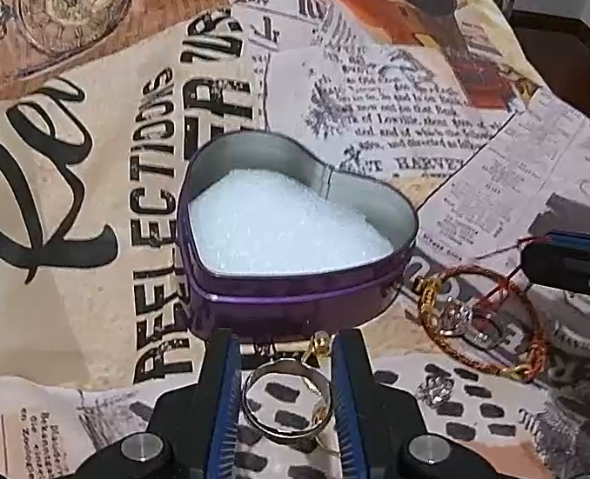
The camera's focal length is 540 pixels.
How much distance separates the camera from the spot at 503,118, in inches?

14.0 inches.

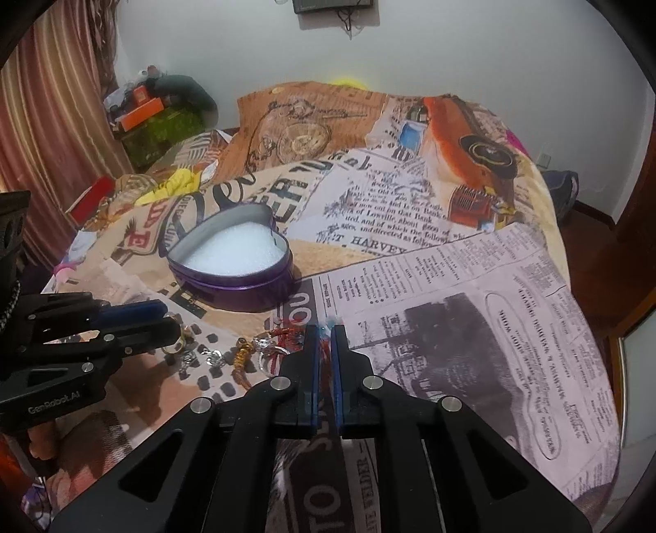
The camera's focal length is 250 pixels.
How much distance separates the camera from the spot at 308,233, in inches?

9.4 inches.

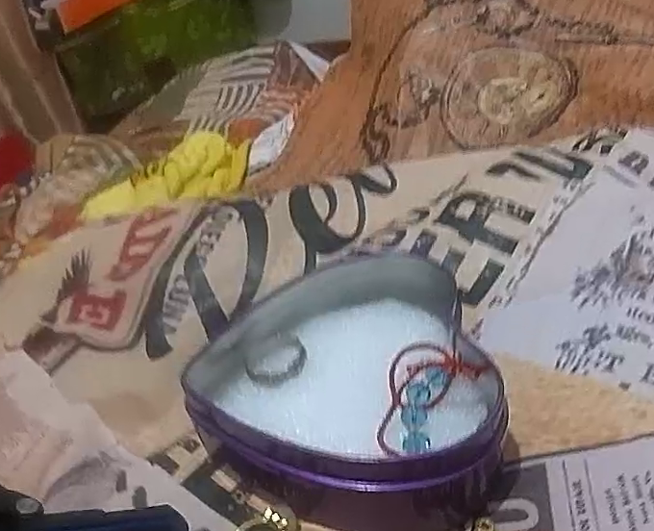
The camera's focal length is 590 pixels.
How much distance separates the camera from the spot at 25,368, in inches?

11.1 inches.

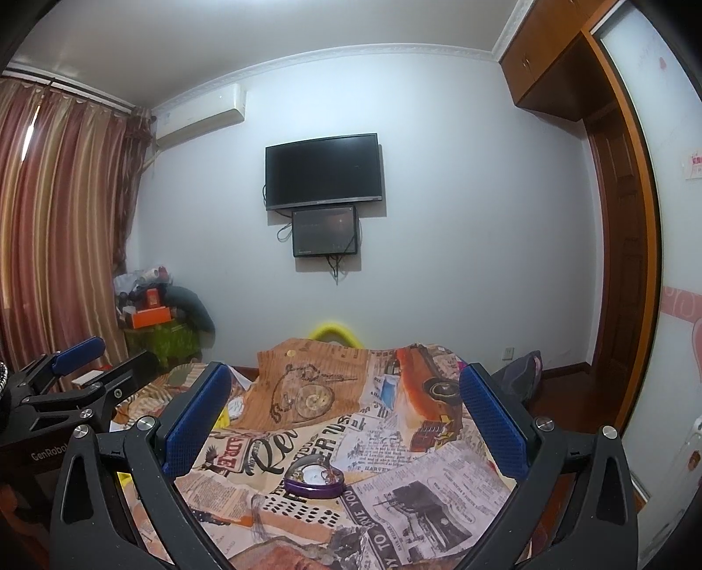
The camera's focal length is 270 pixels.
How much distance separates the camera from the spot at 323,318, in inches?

69.1 inches.

